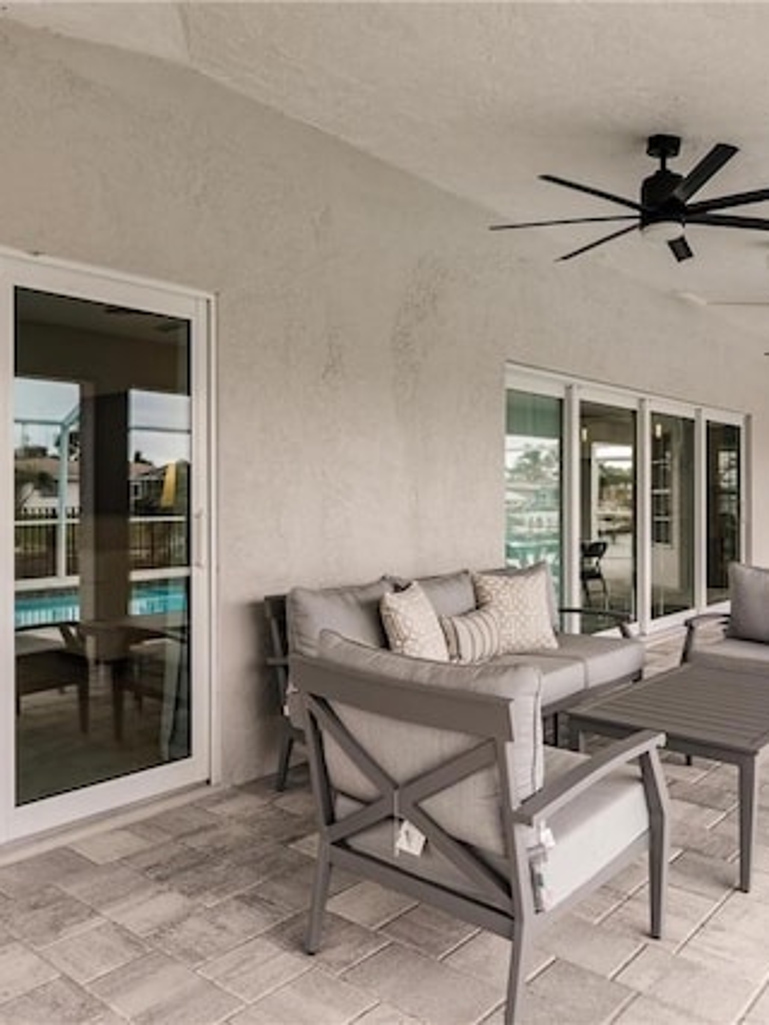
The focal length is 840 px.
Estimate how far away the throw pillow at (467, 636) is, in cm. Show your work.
Edge pixels: (446, 643), (499, 630)
Real size ≈ 27.0 cm
Size in the image = sqrt((499 - 446)^2 + (643 - 630)^2) = 55 px
Depth = focal length * real size / size in the image = 840 * 27.0 / 55 = 412.4 cm
